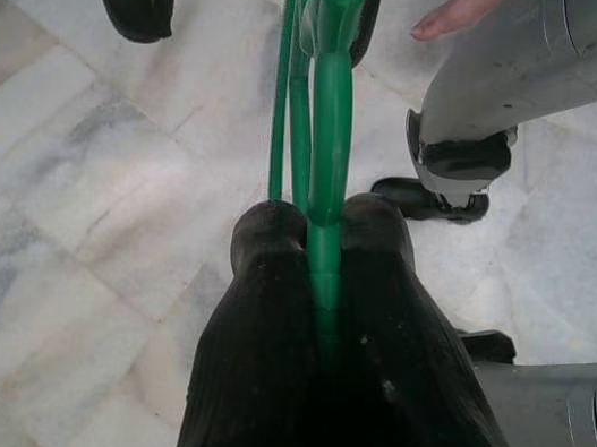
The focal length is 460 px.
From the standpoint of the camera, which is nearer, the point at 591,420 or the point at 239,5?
the point at 591,420

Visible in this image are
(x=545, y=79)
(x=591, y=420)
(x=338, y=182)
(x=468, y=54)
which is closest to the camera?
(x=338, y=182)

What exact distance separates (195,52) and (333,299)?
2.756 feet

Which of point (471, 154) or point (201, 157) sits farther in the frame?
point (201, 157)

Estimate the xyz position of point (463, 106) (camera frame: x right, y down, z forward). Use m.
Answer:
(0.122, -0.086, 0.337)

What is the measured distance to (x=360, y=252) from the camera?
0.073m

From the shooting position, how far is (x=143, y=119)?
0.802 meters

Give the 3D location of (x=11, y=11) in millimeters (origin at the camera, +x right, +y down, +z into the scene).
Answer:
(-575, -426, 860)

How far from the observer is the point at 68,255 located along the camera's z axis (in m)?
0.772

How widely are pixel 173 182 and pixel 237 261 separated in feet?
2.432

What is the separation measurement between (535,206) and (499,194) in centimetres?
6.3

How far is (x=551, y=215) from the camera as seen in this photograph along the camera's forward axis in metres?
0.774

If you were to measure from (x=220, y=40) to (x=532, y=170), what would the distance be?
598 mm

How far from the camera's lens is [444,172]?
0.417 metres

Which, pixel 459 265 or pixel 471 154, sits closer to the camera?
pixel 471 154

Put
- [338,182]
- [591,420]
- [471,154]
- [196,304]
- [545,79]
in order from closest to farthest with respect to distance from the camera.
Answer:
[338,182]
[591,420]
[545,79]
[471,154]
[196,304]

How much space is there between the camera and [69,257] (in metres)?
0.771

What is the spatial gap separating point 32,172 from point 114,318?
12.29 inches

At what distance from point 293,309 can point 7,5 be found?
1.091 metres

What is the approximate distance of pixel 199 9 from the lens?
2.721 ft

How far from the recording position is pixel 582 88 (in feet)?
0.852

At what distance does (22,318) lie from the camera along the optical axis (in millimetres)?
761

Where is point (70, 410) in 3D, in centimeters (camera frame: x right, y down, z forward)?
(-38.0, 31.2, 74.0)
